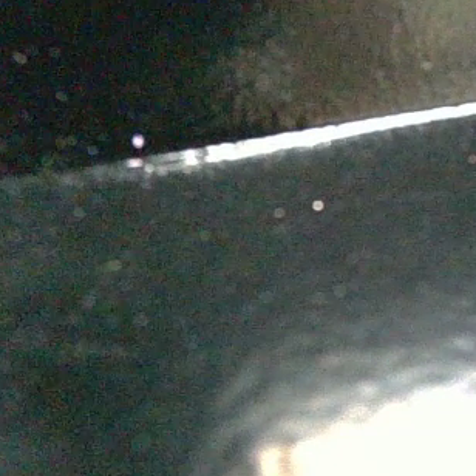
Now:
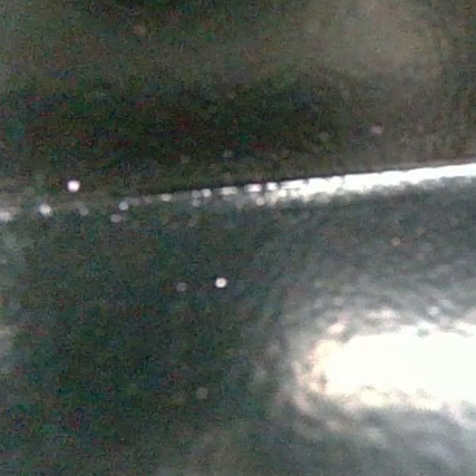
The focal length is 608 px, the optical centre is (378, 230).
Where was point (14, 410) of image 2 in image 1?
on the gripper
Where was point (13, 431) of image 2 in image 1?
on the gripper
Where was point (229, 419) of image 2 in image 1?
on the gripper
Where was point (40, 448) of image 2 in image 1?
on the gripper
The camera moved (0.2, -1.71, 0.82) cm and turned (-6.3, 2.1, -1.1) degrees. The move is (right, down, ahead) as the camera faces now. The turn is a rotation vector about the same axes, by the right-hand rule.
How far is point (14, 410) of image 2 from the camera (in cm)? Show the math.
In image 1: it moves with the camera, so can't triangulate
Depth ≈ 3.3 cm
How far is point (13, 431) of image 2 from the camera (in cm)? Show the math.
In image 1: it moves with the camera, so can't triangulate
Depth ≈ 3.2 cm
